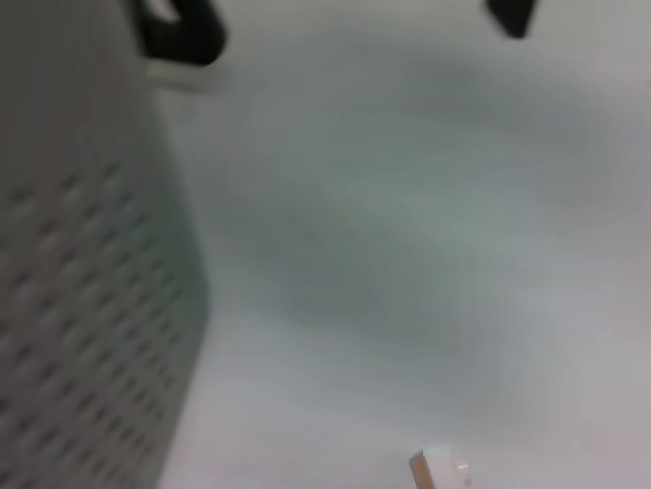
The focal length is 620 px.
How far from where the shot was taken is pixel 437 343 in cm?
23.2

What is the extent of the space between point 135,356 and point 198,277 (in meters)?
0.052

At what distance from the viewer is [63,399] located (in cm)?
12.4

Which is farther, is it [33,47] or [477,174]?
[477,174]

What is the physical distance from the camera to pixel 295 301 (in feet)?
0.786

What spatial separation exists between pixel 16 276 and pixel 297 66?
221 millimetres

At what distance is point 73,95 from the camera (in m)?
0.108

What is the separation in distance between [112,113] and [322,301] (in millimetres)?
133

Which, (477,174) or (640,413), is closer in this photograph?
(640,413)

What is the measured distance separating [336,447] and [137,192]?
119 mm

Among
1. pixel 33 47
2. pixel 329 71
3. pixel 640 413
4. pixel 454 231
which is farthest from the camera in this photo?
pixel 329 71

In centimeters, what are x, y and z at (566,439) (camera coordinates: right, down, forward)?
(8.5, 6.6, 21.6)

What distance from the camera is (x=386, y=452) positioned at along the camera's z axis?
21.3 cm

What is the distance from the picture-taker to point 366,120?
28.3cm

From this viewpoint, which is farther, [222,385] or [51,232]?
[222,385]

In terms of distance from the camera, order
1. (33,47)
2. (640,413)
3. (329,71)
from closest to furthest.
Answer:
(33,47)
(640,413)
(329,71)

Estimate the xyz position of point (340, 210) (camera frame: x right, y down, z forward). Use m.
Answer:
(0.009, -0.016, 0.260)

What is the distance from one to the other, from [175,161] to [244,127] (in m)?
0.035

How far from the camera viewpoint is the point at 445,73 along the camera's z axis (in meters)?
0.297

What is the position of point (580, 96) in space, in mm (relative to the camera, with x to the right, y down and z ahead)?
(122, -71, 291)

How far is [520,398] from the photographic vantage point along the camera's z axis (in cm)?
22.2

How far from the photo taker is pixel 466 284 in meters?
0.244

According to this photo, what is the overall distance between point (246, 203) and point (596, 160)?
6.05 inches
